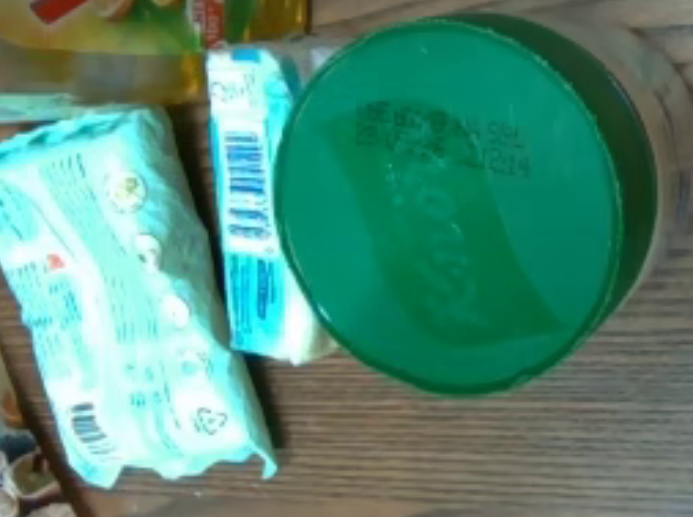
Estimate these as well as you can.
> The green lid stays put; if you carried the teal packet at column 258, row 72 there, would you move it right or left across the image?
right
> Determine whether the green lid is down or up from the teal packet in the image.
down
> Is the green lid narrow enough to fit between the fingers when they open to 44 mm? (Y/N)
N
